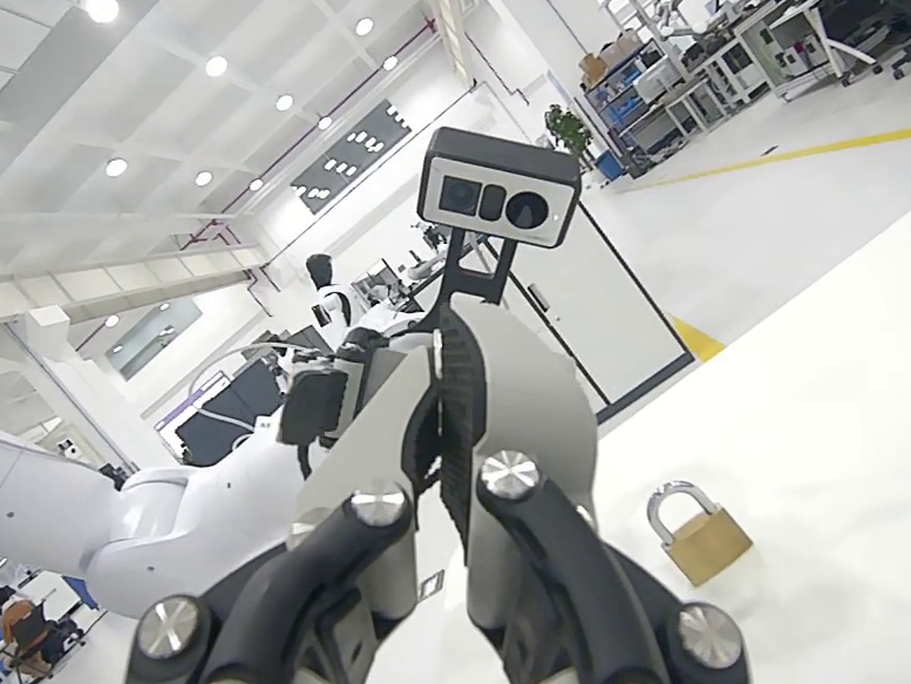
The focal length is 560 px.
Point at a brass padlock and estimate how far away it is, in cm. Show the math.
Position in the image: (708, 540)
Endpoints: (666, 549), (719, 506)
Apparent size = √((719 − 666)² + (549 − 506)²) = 68 px
Physical size ≈ 4.0 cm
Depth = focal length × physical size ÷ apparent size = 560 × 4.0 ÷ 68 = 32.9 cm
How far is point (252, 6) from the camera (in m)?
4.252
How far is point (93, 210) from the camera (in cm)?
497.2
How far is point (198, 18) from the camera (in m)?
3.968
